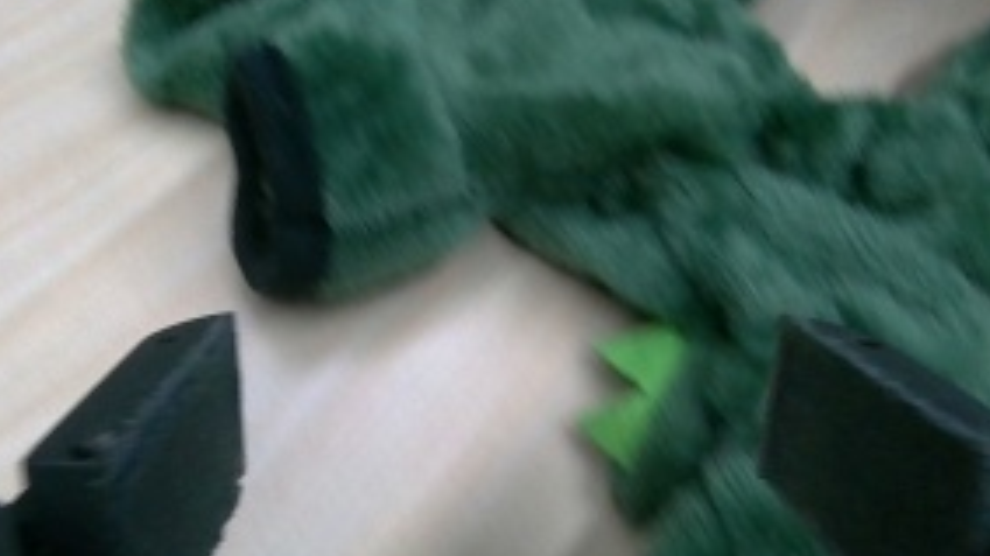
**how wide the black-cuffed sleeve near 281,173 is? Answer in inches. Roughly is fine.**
Close to 2in.

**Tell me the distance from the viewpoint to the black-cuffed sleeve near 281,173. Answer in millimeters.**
I'd say 144mm.

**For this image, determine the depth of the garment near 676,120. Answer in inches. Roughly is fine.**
That's 6in.

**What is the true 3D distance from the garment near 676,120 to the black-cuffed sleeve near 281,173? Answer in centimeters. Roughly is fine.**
About 8cm.

